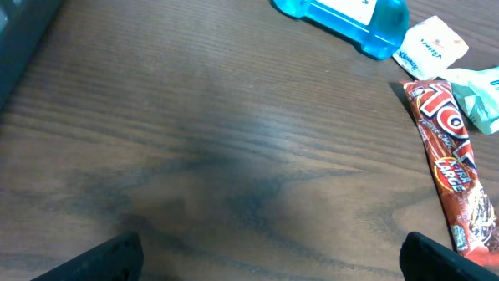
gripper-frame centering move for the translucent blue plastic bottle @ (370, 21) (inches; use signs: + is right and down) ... 3.8, -2.8
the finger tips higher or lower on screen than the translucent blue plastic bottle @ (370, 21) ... lower
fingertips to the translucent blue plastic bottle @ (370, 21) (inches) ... 9.6
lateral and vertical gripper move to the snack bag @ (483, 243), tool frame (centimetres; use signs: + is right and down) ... 17.2, 8.9
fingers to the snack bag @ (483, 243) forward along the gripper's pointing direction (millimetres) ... 90
